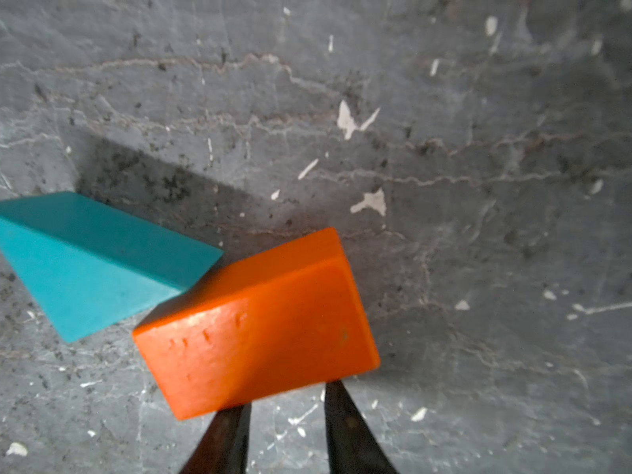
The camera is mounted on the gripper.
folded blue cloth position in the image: not found
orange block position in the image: (262,328)
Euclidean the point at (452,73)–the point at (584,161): 4.5 centimetres
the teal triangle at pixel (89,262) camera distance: 6.0 centimetres
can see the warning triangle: no
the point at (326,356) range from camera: 6.6 centimetres
